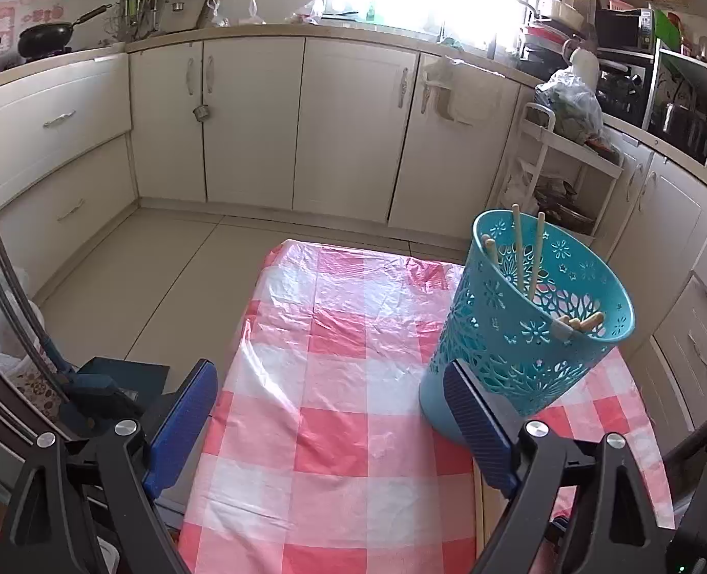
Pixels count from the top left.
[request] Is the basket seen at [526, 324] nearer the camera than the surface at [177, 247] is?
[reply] Yep
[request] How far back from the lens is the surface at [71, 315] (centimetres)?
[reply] 69.3cm
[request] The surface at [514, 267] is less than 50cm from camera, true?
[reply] Yep
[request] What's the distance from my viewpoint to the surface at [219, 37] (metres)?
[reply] 0.731m
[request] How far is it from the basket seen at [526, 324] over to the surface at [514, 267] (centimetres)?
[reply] 11.3cm
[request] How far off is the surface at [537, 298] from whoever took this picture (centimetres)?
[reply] 23.4cm
